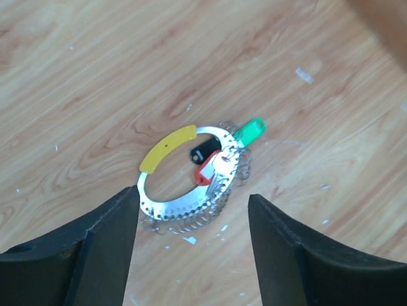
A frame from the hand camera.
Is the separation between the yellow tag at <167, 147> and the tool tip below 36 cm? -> yes
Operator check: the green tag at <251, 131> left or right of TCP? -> Hmm, right.
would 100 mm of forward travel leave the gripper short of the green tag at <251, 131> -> yes
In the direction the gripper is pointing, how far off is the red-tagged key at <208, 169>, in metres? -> The red-tagged key at <208, 169> is 0.134 m ahead.
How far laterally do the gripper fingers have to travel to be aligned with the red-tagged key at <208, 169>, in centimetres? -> My estimate is 1.5 cm right.
